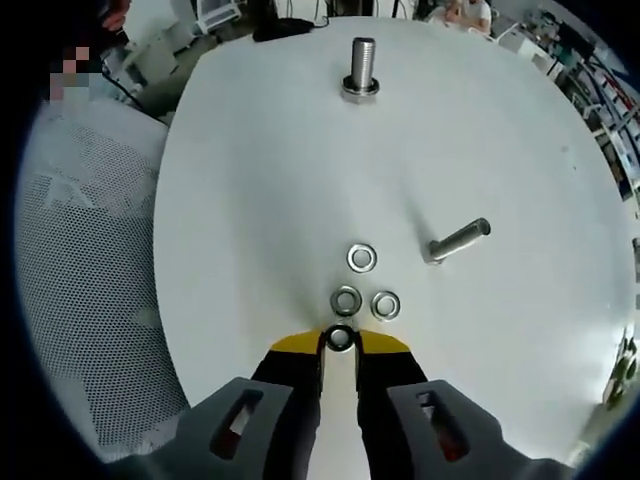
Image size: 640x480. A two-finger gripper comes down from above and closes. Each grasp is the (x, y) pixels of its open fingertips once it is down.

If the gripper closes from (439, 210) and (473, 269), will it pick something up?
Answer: Yes

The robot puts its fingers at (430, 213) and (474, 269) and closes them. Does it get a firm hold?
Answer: Yes

